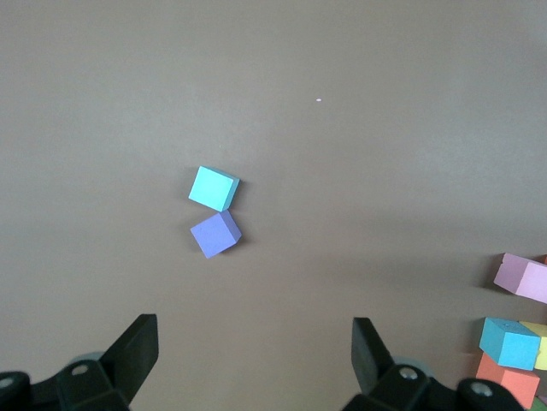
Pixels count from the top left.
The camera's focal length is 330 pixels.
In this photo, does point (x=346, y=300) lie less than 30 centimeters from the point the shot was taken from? No
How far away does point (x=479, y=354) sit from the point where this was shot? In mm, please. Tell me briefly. The estimated depth of point (x=479, y=354) from the camera is 624 millimeters.
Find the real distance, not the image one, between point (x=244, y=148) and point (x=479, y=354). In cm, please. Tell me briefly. Taking depth into account, point (x=244, y=148) and point (x=479, y=354) are 58.8 centimeters apart.
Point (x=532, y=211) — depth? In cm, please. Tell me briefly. The distance between the lens and point (x=532, y=211) is 58.9 centimeters.
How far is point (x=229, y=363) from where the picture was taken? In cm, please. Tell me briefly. The camera sees point (x=229, y=363) at a depth of 65.5 centimeters.
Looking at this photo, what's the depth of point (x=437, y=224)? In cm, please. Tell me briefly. From where the picture was taken, point (x=437, y=224) is about 60.1 centimeters away.
